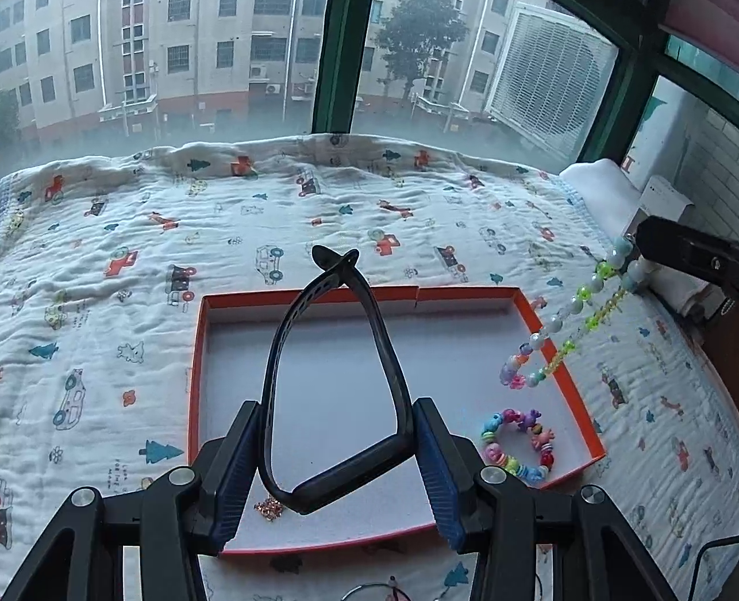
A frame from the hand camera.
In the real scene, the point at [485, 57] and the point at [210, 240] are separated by 51.8 cm, point to point.
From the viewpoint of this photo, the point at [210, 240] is 34.2 cm away.
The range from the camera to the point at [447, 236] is 43.2 cm.
